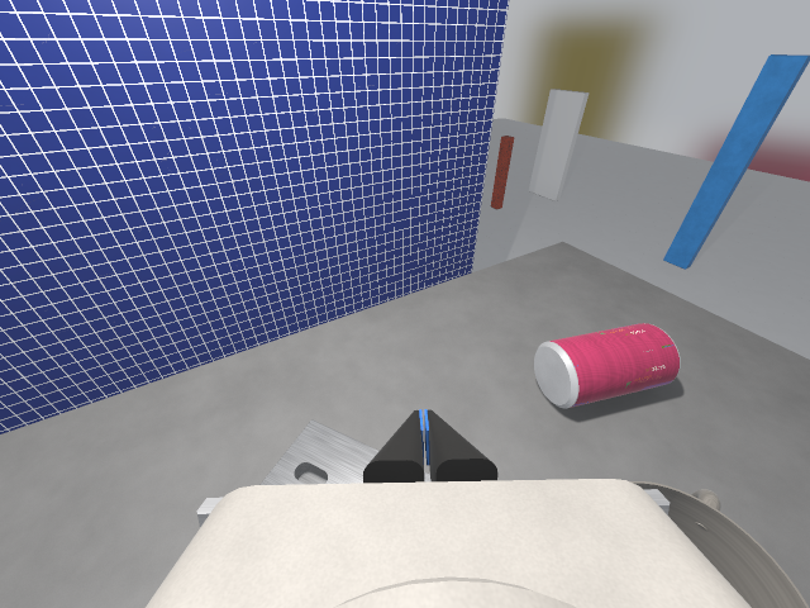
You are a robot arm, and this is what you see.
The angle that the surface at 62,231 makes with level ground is 90 degrees.
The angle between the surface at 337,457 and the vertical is 90 degrees.
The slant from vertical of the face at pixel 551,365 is 0 degrees.
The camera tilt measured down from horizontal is 37 degrees.
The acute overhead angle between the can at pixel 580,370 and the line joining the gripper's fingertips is 14 degrees.
